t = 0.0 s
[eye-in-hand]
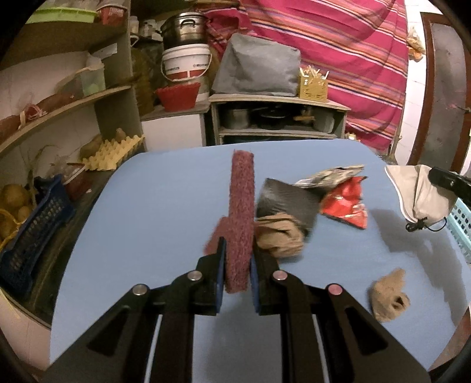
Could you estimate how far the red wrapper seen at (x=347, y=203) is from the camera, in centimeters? 23.4
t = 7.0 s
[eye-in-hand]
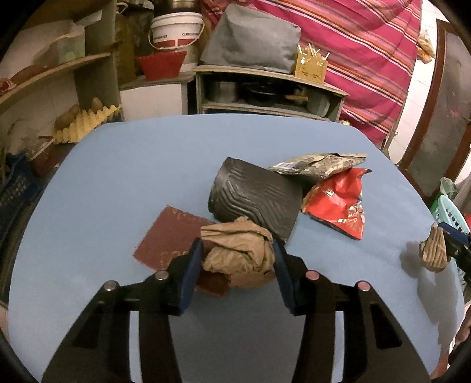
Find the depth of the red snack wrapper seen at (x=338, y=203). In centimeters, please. 17.8
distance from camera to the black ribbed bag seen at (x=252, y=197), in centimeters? 14.0
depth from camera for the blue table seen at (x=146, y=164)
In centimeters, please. 23.1
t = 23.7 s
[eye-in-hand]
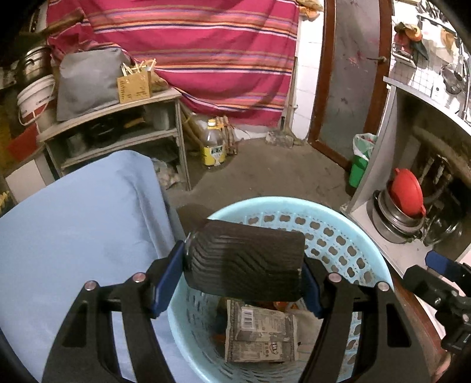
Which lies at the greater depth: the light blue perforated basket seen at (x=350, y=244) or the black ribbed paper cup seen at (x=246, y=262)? light blue perforated basket
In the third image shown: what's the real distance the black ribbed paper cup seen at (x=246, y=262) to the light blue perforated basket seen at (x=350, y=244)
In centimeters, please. 19.5
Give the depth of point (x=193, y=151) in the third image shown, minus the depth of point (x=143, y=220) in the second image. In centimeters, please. 107.3
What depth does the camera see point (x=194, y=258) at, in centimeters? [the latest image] 9.8
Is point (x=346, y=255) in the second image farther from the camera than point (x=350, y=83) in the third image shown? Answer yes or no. No.
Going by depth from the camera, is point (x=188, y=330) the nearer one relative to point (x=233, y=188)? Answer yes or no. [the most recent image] Yes.
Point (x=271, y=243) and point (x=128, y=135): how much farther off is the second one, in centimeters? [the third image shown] 69.0
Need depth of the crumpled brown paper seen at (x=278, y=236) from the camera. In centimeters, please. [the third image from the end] 17.2
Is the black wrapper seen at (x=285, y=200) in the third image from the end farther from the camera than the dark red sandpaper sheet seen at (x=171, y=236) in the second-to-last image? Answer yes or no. Yes.
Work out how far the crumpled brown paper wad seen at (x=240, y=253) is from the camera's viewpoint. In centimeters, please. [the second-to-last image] 10.7
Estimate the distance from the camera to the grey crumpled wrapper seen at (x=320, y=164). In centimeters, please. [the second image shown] 17.7
